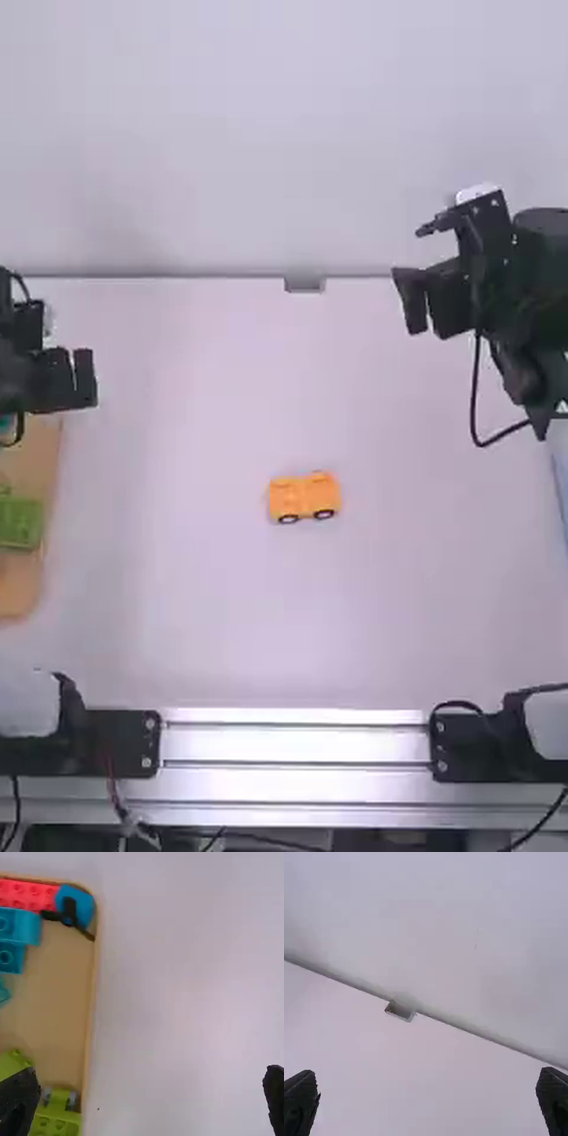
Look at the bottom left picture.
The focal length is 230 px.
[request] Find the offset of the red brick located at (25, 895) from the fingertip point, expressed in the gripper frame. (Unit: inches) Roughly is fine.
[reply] It's 5 inches left, 2 inches up and 7 inches forward.
